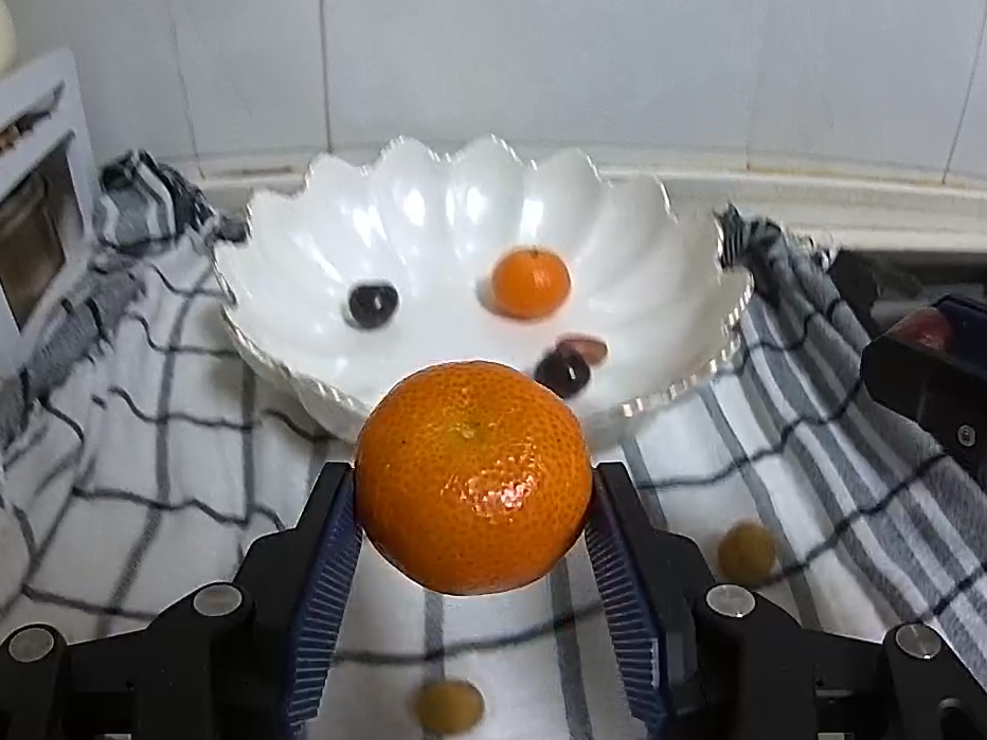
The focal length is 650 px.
At a constant speed, which of the tangerine near 470,459 or the smaller orange near 530,277 would the camera reach later if heading straight for it?
the smaller orange
If both were identical tools, which would look larger to this wrist camera, the tangerine near 470,459 or the smaller orange near 530,277?
the tangerine
